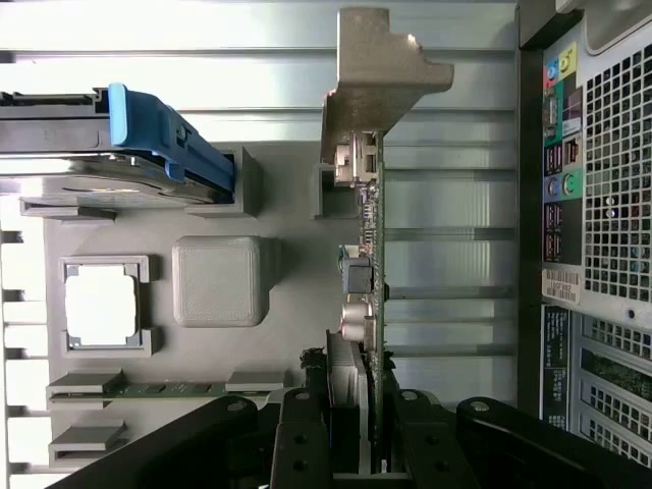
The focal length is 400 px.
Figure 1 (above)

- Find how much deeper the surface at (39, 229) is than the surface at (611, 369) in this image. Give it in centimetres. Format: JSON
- {"value_cm": 5.0}
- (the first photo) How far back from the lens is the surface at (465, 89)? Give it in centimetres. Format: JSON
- {"value_cm": 26.5}
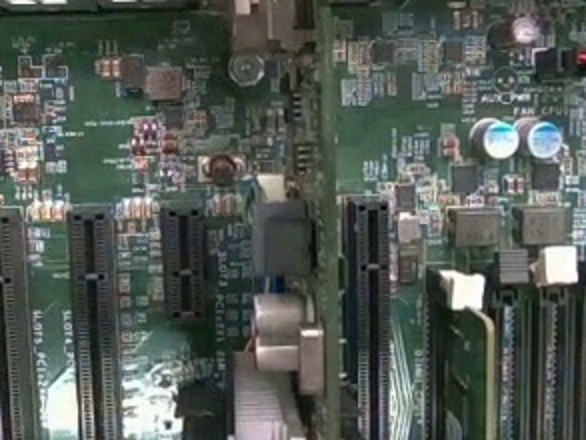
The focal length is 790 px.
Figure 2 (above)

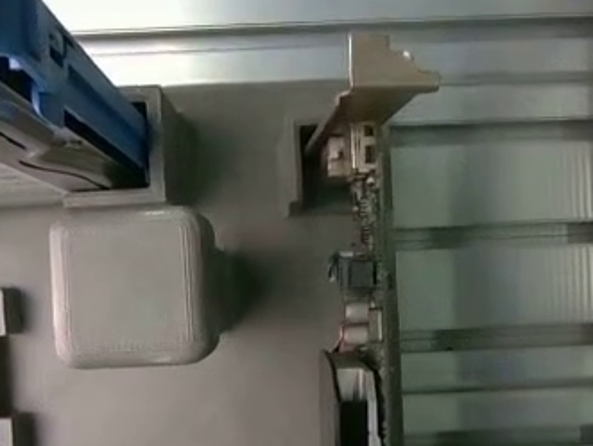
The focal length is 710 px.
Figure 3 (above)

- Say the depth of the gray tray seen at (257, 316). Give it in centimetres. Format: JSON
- {"value_cm": 26.7}
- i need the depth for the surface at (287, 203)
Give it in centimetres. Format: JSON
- {"value_cm": 23.7}
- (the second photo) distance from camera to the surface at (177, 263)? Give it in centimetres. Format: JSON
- {"value_cm": 17.5}
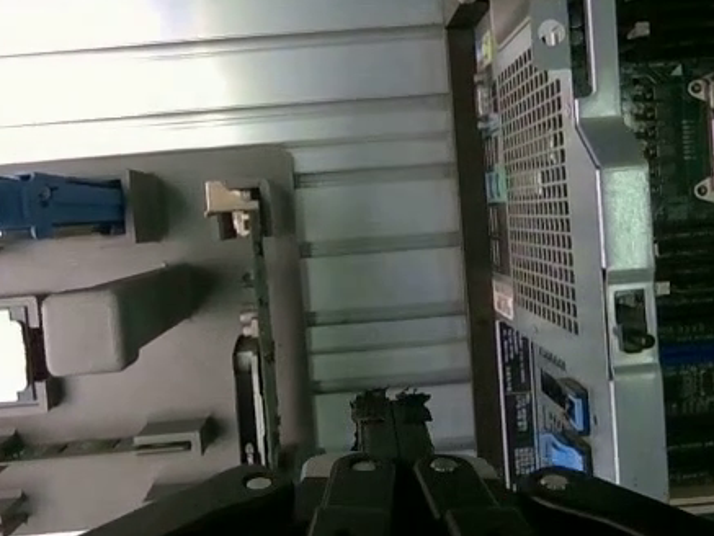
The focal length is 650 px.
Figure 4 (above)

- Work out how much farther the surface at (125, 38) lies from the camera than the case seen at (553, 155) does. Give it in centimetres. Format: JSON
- {"value_cm": 12.0}
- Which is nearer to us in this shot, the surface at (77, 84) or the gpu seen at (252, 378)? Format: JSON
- {"value": "gpu seen at (252, 378)"}
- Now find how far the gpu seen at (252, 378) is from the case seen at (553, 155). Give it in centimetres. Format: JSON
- {"value_cm": 16.0}
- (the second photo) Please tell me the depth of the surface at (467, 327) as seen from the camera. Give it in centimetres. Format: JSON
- {"value_cm": 17.1}
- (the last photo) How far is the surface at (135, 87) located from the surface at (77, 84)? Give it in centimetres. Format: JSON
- {"value_cm": 3.4}
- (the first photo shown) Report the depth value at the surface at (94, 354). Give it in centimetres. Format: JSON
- {"value_cm": 25.3}
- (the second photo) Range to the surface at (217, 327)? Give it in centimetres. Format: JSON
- {"value_cm": 18.3}
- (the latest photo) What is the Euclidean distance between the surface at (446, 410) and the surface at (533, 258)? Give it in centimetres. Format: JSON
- {"value_cm": 13.3}
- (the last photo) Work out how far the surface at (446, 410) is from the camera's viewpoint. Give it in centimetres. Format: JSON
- {"value_cm": 37.7}
